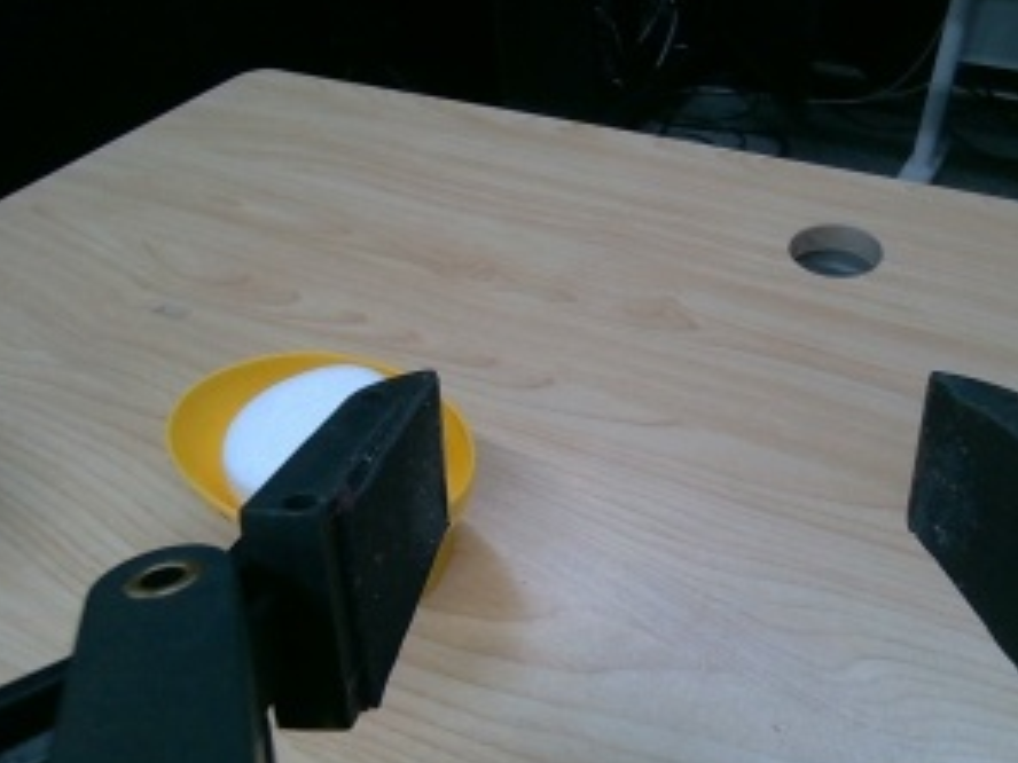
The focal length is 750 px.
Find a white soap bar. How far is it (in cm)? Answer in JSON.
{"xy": [283, 417], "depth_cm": 26.1}
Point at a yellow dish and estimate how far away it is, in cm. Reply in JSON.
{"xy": [201, 417], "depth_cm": 27.9}
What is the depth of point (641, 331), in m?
0.373
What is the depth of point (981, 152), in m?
1.689
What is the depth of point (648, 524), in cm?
29.2
